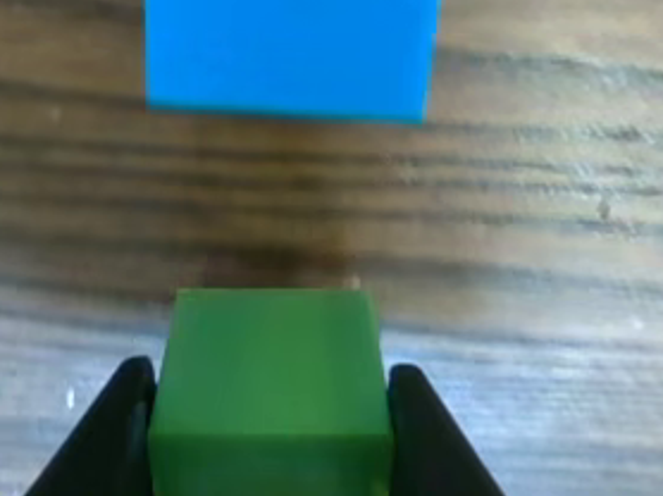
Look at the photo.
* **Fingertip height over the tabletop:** 1.7 cm
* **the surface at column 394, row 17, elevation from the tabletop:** 2.6 cm
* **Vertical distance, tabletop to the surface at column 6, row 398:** 0.0 cm
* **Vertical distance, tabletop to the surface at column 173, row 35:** 2.5 cm
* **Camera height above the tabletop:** 9.4 cm
